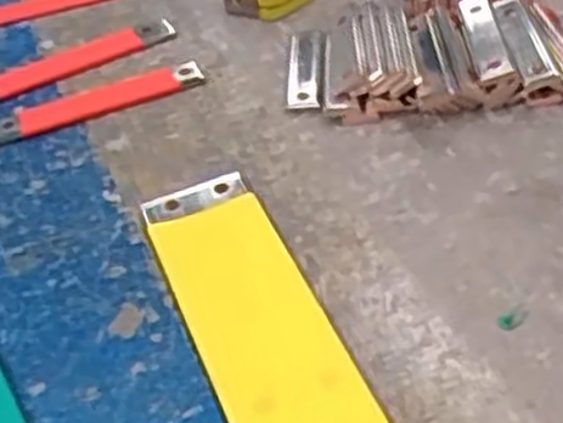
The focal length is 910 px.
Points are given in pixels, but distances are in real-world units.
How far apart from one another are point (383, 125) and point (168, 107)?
179 mm

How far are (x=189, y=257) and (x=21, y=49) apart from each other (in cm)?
31.9

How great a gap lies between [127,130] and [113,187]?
0.063 meters

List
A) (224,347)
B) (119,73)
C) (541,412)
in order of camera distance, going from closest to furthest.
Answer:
(541,412) → (224,347) → (119,73)

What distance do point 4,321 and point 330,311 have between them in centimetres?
21.1

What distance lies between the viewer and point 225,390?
1.775 feet

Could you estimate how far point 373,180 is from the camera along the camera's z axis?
65.7 centimetres

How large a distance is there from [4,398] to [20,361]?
1.22 inches

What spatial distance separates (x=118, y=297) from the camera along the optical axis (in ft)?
1.971

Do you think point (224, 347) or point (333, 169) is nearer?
point (224, 347)

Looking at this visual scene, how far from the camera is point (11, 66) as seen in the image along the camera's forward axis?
79.5 cm

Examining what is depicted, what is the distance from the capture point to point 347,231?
62.3cm

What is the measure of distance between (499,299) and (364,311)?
0.274 feet

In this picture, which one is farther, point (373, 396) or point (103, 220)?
point (103, 220)

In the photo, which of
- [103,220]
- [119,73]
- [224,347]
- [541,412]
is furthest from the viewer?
[119,73]

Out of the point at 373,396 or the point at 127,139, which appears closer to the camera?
the point at 373,396

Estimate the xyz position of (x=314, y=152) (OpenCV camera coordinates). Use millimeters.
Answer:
(25, -45, 685)

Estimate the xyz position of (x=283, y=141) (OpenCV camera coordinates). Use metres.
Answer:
(0.002, -0.054, 0.696)

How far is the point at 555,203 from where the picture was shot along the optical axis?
2.037ft

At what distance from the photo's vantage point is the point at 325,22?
2.584 feet

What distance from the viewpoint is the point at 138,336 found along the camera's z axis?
576mm

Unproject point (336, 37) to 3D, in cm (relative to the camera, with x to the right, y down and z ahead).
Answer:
(4.7, -15.0, 77.4)

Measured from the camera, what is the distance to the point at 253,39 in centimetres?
80.3
